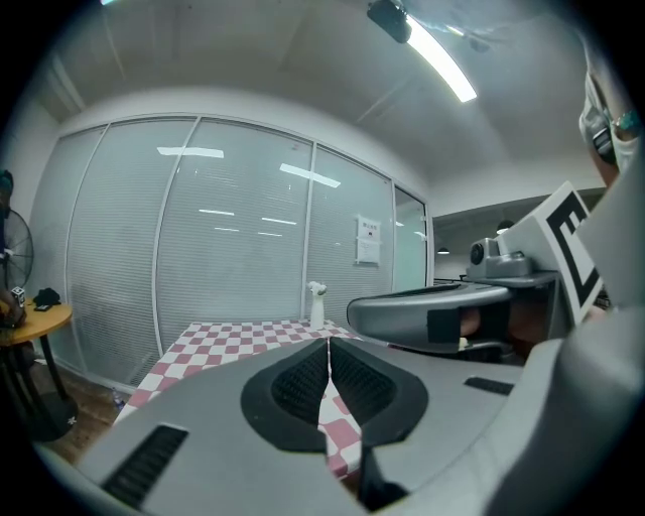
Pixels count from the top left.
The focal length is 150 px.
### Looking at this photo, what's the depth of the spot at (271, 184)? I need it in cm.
109.8 cm

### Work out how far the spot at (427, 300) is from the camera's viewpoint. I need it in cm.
7.7 cm

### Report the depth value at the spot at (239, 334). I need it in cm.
76.1 cm

